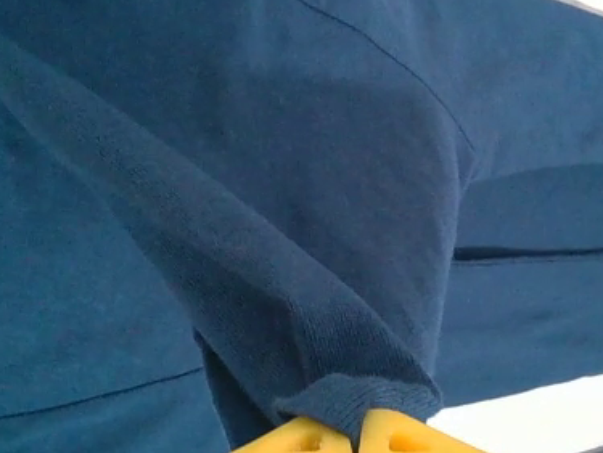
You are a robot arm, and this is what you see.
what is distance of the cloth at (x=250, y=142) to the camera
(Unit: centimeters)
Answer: 22.2 centimeters
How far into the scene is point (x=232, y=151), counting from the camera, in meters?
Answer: 0.220 meters
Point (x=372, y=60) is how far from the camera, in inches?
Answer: 9.5 inches
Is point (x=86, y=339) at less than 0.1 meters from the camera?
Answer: no
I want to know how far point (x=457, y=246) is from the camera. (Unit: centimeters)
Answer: 32.5 centimeters
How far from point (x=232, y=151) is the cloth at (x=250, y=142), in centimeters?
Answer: 0.7 centimeters
